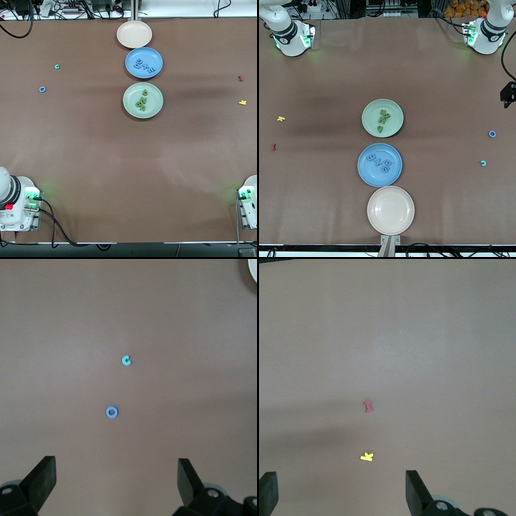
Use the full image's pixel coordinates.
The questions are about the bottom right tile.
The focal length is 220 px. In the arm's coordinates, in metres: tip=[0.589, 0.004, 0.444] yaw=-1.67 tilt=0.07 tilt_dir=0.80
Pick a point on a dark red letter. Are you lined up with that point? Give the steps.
Dark red letter: at (369, 407)
Going straight down, the gripper lands at: (359, 404)
Error right in the picture ≈ 0.026 m
Error up in the picture ≈ -0.007 m
Picture right, in the arm's axes = (cos(yaw), sin(yaw)) = (cos(-1.67), sin(-1.67)) = (-0.099, -0.995)
Picture up, in the arm's axes = (-sin(yaw), cos(yaw)) = (0.995, -0.099)
Move = error right × picture right + error up × picture up = 0.026 × (-0.099, -0.995) + (-0.007) × (0.995, -0.099) = (-0.010, -0.025) m
Goal = tip + move = (0.589, 0.004) + (-0.010, -0.025) = (0.579, -0.021) m
Distance to move = √((-0.010)² + (-0.025)²) = 0.027 m
Lined up (within 0.02 m)? 0.027 ≥ 0.02, so no
